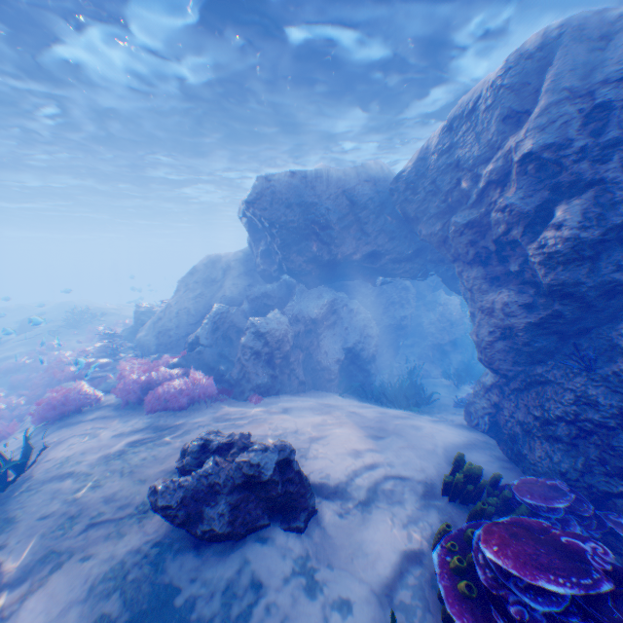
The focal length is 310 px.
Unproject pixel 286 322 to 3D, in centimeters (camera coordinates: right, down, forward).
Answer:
(-82, 37, 1035)

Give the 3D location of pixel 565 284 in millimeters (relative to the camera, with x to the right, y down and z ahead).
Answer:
(4452, -470, 5469)

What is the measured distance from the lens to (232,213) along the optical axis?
3906 cm

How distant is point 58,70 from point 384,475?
16371mm

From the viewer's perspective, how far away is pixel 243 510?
4039mm

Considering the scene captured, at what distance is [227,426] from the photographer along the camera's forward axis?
657cm

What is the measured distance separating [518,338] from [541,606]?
5025 millimetres

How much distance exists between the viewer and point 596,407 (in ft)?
17.1

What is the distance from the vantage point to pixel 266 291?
12.1m

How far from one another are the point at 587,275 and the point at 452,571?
514cm

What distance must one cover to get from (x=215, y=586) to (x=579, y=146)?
27.4 ft

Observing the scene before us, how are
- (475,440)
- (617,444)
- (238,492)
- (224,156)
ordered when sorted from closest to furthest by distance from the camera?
(238,492) → (617,444) → (475,440) → (224,156)

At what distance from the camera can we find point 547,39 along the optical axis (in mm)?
5922

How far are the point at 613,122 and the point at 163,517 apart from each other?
9.26 meters

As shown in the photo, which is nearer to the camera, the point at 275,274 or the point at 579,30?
the point at 579,30

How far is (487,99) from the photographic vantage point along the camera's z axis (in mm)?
6875

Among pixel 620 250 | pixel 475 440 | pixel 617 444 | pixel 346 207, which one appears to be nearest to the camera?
pixel 617 444

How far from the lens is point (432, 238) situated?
28.8 feet

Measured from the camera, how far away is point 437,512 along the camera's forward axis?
4.80 m

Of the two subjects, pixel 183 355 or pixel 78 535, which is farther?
pixel 183 355

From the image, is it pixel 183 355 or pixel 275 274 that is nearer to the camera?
pixel 183 355

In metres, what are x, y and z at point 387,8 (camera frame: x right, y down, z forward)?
(2.17, -8.60, 8.84)

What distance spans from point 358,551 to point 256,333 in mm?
6353
